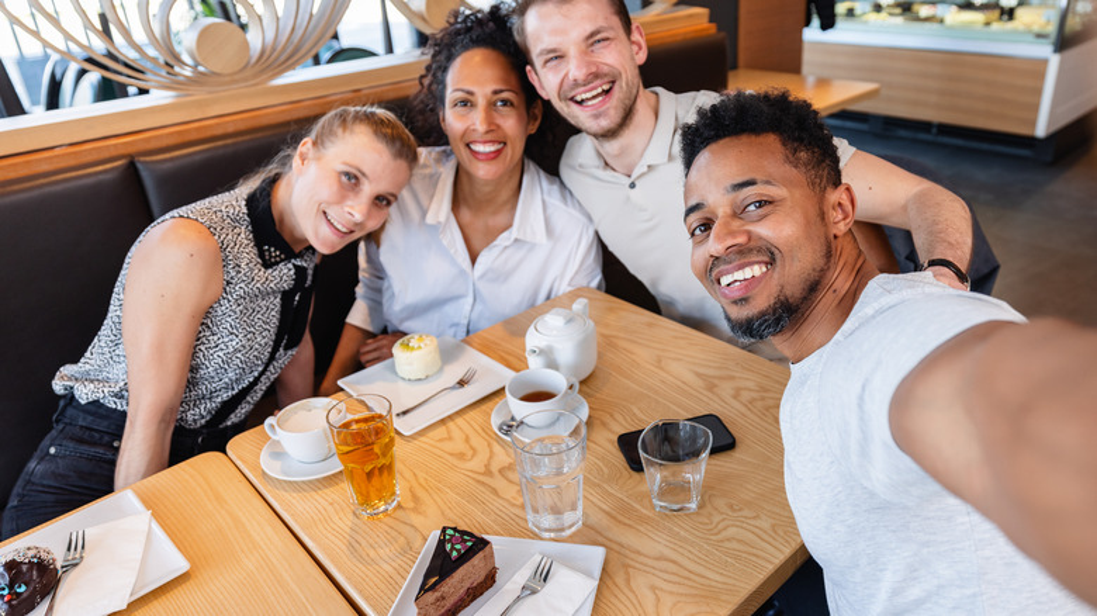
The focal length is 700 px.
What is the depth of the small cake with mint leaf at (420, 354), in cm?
147.7
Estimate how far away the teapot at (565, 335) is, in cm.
140.3
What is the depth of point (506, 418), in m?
1.305
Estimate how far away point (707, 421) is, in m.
1.195
